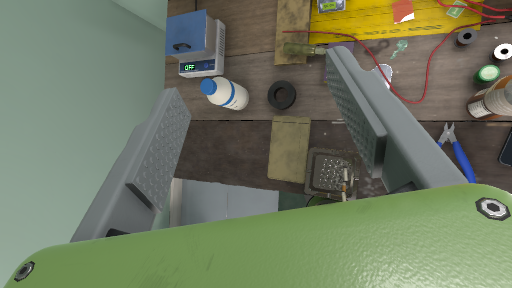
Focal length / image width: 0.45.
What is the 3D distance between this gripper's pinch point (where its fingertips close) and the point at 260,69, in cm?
53.1

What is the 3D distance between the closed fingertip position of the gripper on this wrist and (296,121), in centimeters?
47.1

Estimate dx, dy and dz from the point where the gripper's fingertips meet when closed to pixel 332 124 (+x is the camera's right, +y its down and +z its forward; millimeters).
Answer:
(184, -10, 427)

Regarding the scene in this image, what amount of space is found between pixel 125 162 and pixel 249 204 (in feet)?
4.755

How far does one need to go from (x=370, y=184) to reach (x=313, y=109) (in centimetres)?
21.6

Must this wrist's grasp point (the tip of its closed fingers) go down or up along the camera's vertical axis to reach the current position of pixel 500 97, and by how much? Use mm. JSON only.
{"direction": "up", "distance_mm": 31}

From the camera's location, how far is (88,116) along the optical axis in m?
1.126

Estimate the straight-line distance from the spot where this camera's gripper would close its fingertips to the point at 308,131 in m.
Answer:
0.464

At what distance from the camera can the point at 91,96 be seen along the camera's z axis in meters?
1.135

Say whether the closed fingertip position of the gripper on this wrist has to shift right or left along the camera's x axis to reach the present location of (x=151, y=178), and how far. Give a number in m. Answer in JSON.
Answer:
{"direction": "left", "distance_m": 0.041}

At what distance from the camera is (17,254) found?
35.92 inches

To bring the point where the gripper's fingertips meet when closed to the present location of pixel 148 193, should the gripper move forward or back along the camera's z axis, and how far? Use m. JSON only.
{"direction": "back", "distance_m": 0.046}

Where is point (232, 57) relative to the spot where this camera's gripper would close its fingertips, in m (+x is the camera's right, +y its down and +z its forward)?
(-0.064, -0.210, 0.540)

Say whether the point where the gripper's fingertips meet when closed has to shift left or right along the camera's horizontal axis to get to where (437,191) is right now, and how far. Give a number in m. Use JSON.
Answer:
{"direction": "right", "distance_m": 0.037}

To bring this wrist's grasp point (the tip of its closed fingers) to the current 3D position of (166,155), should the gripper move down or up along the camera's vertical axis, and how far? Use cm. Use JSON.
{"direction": "down", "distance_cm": 4.1}

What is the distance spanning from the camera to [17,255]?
0.913 metres

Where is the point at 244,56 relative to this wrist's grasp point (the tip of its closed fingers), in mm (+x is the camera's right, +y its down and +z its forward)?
(-30, -207, 524)

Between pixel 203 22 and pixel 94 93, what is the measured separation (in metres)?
0.839

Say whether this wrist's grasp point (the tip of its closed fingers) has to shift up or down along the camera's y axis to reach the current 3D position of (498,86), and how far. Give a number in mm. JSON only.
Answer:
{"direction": "up", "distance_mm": 48}

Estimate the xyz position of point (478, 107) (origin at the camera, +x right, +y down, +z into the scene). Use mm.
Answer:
(388, -64, 418)
